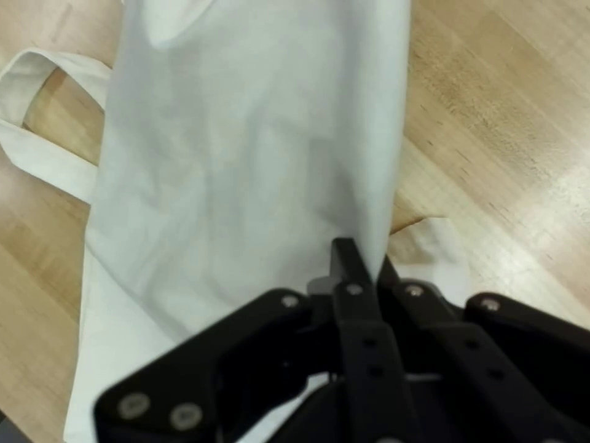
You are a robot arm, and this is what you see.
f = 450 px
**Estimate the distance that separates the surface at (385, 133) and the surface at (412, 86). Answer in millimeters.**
118

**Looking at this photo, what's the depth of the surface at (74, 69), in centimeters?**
27.3

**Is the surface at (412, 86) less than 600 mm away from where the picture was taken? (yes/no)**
yes

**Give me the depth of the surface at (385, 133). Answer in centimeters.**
15.6

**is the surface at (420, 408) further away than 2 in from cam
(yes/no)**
yes

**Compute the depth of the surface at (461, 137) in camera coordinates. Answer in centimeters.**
26.0

